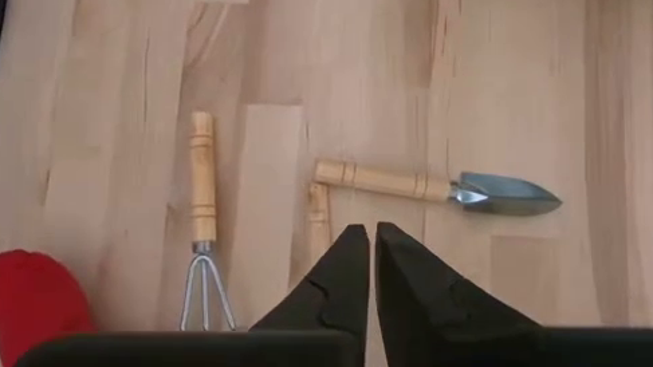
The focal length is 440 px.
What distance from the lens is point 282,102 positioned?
317 mm

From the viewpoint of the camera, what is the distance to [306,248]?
1.004 feet

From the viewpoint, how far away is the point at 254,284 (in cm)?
30.5

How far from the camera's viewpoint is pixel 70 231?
0.32 m

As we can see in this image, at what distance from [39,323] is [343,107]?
0.769ft

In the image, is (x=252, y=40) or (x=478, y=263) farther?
(x=252, y=40)

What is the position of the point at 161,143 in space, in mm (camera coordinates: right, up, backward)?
(-121, 29, -318)

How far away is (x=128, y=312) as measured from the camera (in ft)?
1.01

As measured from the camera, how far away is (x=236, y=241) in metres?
0.31

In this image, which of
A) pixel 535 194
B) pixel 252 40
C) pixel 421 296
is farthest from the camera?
pixel 252 40

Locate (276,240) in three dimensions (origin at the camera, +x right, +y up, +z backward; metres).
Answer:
(-0.035, -0.040, -0.307)

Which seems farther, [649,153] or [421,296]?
[649,153]

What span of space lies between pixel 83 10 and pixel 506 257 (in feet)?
1.20

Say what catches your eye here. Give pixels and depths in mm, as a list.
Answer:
- counter (107,85): 325 mm
- trowel (441,186): 300 mm

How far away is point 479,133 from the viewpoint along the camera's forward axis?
1.008 ft

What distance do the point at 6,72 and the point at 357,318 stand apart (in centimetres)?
38.2

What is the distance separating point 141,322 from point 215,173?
0.12 meters

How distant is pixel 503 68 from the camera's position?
31.1 centimetres
